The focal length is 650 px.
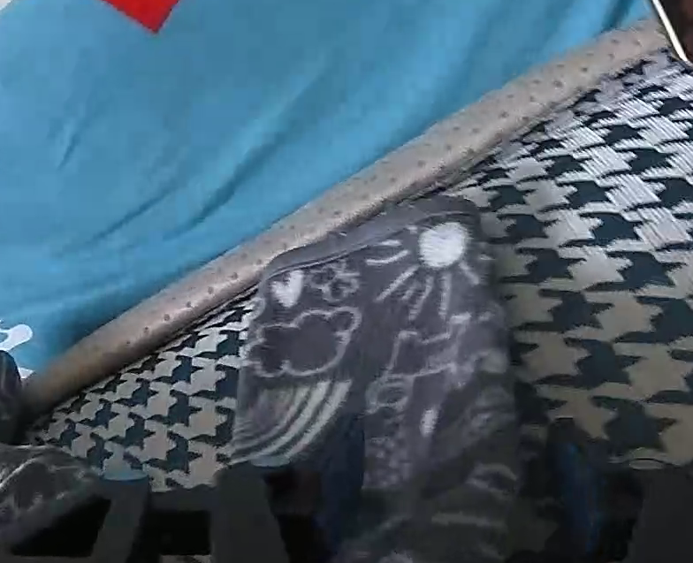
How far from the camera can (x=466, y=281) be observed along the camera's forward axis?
0.672 feet

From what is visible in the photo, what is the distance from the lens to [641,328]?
0.17 m

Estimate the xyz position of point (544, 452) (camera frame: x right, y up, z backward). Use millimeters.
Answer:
(49, -44, -160)

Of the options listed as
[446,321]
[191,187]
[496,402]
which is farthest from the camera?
[191,187]

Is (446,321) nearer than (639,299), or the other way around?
(639,299)

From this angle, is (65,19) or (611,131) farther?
(65,19)

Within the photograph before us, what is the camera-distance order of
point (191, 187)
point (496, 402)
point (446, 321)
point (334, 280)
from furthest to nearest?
point (191, 187)
point (334, 280)
point (446, 321)
point (496, 402)

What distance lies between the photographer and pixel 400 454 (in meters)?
0.17

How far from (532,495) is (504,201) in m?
0.11

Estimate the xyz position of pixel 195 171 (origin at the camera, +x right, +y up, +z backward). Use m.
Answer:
(-0.066, 0.047, -0.283)

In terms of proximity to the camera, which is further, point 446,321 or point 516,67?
point 516,67

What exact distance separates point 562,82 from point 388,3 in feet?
0.25

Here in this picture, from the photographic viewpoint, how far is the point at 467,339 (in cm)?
19.2

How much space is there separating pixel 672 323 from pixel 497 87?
5.42 inches

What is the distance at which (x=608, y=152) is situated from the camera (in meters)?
0.22

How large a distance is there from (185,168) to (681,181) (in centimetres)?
19.9

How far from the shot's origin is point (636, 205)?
0.639 feet

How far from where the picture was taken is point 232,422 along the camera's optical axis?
0.23 metres

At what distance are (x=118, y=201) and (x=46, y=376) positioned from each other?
0.333 feet

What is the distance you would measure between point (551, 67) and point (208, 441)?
19.7 centimetres

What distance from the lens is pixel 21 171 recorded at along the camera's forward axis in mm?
286

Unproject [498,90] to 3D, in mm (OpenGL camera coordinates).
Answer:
(61, 78, -261)

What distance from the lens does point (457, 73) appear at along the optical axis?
261 mm
